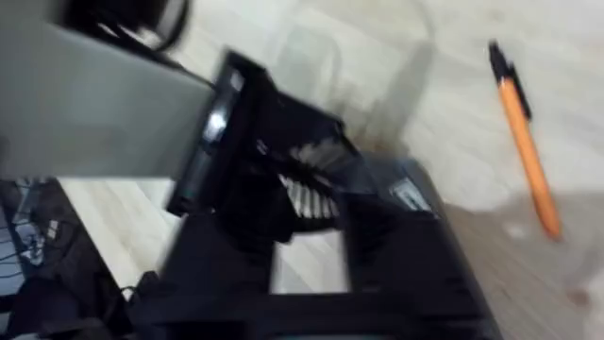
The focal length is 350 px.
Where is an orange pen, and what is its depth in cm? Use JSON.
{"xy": [508, 84], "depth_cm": 25.5}
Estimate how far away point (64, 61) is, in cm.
12.4
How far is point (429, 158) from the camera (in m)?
0.29
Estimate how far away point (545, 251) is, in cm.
24.1
